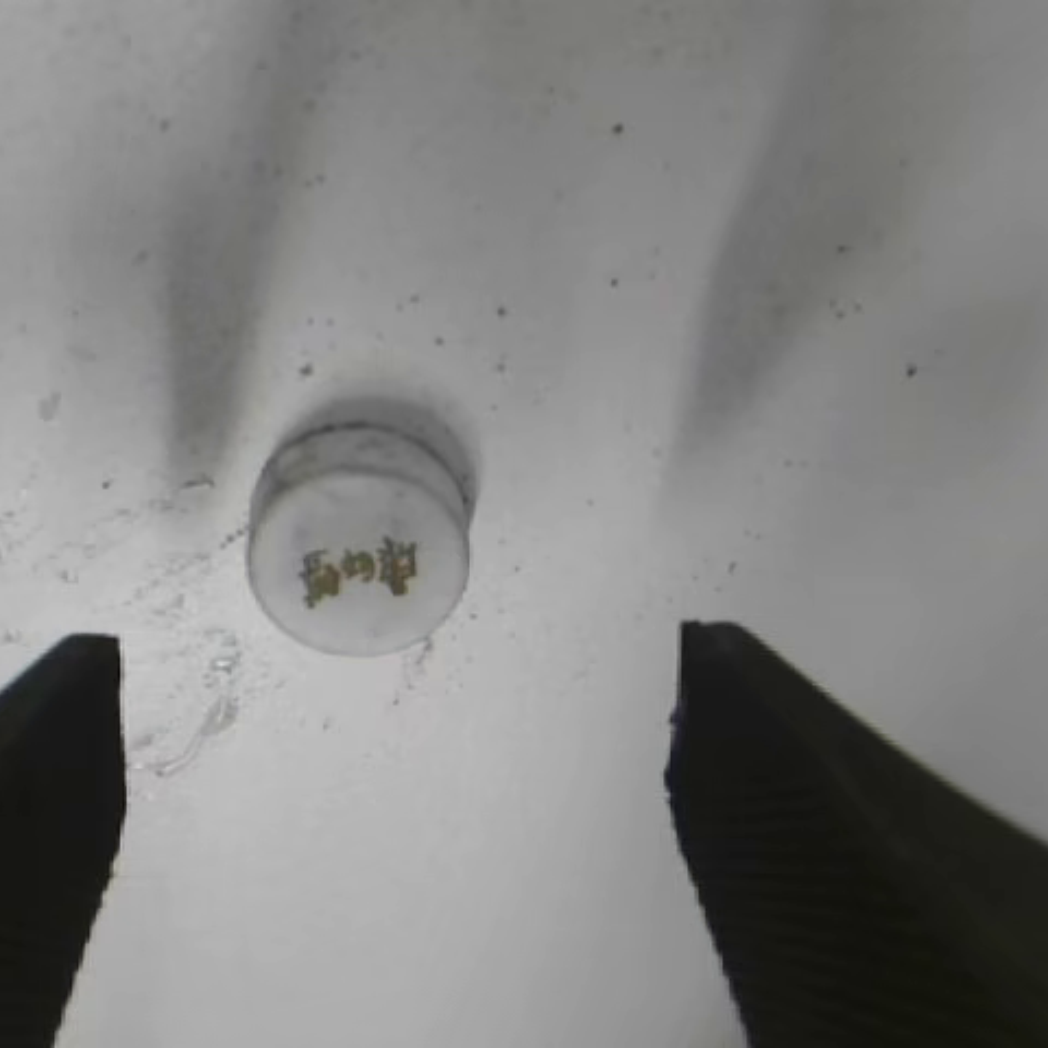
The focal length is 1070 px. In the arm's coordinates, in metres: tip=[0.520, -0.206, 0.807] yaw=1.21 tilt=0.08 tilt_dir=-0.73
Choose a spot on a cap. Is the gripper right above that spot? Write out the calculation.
Cap: at (361, 564)
Spot straight below the gripper: (407, 611)
Error right in the picture ≈ -0.006 m
Error up in the picture ≈ 0.007 m
Picture right, in the arm's axes = (cos(yaw), sin(yaw)) = (cos(1.21), sin(1.21)) = (0.353, 0.936)
Picture up, in the arm's axes = (-sin(yaw), cos(yaw)) = (-0.936, 0.353)
Move = error right * picture right + error up * picture up = -0.006 * (0.353, 0.936) + 0.007 * (-0.936, 0.353) = (-0.009, -0.003) m
Target = tip + move = (0.520, -0.206) + (-0.009, -0.003) = (0.511, -0.209) m
Distance to move = sqrt((-0.009)^2 + (-0.003)^2) = 0.009 m
Lined up (within 0.02 m)? 0.009 < 0.02, so yes
